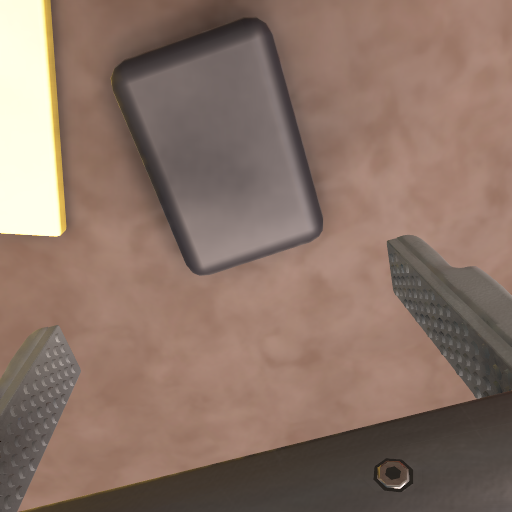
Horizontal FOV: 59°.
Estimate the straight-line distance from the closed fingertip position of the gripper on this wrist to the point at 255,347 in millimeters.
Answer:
177

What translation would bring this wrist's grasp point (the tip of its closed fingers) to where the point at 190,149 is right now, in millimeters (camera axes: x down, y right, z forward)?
(-75, -26, 90)

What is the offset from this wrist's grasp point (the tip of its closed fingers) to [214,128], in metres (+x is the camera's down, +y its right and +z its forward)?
(-0.085, -0.013, 0.087)

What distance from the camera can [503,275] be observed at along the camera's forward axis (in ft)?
1.030

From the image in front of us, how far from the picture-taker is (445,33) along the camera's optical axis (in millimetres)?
252

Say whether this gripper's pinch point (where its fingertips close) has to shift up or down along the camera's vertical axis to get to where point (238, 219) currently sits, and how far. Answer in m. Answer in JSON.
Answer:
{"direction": "up", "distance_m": 0.038}

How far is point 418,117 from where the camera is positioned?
26.9 centimetres

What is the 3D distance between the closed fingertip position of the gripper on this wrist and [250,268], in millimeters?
147

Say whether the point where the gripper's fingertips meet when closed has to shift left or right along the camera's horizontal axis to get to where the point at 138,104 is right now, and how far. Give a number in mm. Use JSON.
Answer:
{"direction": "left", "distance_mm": 51}

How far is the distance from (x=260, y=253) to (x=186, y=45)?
119 mm

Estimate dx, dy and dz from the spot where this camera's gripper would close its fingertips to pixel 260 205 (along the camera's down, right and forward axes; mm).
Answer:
(-46, 12, 105)

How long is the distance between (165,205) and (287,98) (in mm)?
90

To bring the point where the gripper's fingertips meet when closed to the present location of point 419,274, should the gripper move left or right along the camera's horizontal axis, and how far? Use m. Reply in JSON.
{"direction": "right", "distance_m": 0.054}

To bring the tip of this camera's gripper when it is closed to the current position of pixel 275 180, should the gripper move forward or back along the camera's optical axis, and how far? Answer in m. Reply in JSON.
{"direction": "forward", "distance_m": 0.100}

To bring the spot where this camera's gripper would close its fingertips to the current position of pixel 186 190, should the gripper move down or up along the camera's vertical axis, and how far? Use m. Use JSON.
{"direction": "up", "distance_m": 0.054}

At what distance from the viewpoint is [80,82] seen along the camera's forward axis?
9.75 inches

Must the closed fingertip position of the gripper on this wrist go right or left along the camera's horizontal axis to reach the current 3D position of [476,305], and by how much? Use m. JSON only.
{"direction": "right", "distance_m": 0.059}

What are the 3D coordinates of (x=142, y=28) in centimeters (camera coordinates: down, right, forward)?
(-12.2, -6.1, 24.0)

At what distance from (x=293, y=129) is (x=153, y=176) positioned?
8.1 cm

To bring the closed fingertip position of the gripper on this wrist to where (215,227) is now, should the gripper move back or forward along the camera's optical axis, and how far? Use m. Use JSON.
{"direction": "forward", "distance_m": 0.108}
